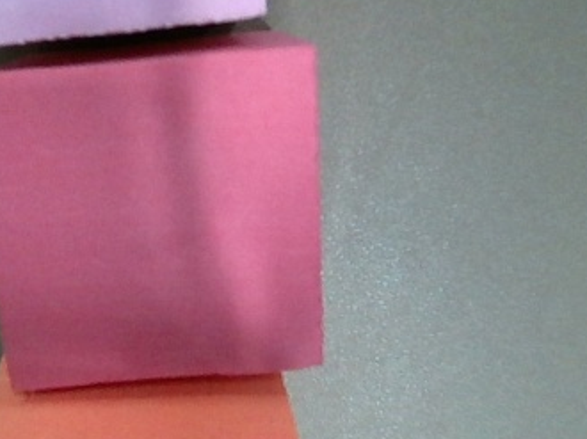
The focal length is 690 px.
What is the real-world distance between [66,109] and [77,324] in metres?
0.038

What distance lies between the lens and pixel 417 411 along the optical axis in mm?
203

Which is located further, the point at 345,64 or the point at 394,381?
the point at 394,381

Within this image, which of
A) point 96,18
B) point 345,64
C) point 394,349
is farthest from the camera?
point 394,349

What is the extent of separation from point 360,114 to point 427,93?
17 millimetres

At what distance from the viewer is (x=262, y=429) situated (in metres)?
0.122

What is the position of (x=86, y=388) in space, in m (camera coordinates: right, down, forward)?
(-0.039, 0.032, 0.127)

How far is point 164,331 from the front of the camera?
0.398 ft

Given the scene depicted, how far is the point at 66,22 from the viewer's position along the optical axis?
0.345ft

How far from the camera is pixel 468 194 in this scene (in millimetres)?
187

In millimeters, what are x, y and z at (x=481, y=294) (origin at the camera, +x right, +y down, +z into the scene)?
(50, 20, 196)

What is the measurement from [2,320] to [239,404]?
4.6cm

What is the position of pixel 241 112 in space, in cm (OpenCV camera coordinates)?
(-0.9, -1.7, 11.3)

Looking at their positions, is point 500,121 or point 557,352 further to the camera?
point 557,352

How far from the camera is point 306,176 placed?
11.8cm

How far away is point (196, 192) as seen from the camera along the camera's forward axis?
0.116 m

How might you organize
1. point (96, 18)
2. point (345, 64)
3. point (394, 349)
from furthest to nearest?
point (394, 349)
point (345, 64)
point (96, 18)

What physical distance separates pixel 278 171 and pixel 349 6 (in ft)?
0.230

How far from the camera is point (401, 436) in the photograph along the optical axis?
0.205 m

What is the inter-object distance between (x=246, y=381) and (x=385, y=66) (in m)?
0.087

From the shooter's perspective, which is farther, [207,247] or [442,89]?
[442,89]

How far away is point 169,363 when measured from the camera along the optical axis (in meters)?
0.123
